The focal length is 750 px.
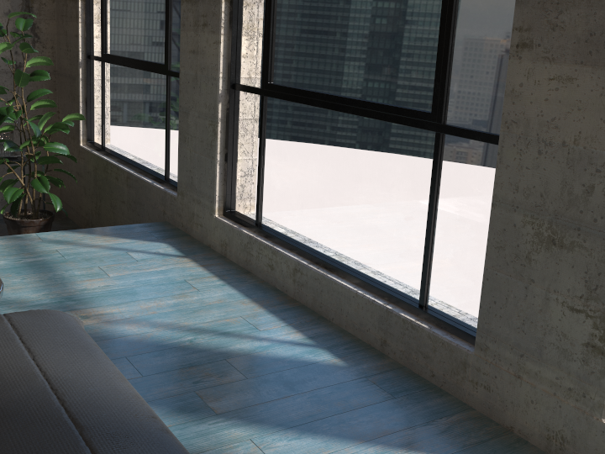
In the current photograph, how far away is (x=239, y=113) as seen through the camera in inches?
139

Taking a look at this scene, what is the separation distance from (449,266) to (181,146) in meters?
2.00

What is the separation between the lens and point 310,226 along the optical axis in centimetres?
309

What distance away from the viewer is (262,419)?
2.14 metres

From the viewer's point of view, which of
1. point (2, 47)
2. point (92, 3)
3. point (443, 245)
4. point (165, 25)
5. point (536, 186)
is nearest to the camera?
point (536, 186)

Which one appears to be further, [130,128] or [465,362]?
[130,128]

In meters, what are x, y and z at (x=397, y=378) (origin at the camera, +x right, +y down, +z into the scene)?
(0.31, 0.50, 2.44)

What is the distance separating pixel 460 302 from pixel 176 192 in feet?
7.18

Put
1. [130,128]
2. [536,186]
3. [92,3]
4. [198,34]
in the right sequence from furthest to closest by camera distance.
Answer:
[92,3]
[130,128]
[198,34]
[536,186]

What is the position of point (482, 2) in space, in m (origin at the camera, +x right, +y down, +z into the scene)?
(0.54, -0.67, 2.18)

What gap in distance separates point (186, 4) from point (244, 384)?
218 centimetres

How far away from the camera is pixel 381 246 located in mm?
2703

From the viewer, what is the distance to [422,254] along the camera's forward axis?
8.26 feet

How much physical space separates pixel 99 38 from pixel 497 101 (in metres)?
3.70

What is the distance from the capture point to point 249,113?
345cm

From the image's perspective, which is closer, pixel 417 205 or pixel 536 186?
pixel 536 186

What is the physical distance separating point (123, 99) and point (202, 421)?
10.4 ft

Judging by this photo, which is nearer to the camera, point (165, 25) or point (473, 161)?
point (473, 161)

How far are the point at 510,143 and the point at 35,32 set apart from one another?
15.3 feet

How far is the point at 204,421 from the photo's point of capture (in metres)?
2.12

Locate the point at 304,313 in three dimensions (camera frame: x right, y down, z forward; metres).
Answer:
(0.01, 0.34, 2.96)

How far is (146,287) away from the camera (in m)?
3.15

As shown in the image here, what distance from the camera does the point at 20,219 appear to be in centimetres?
492
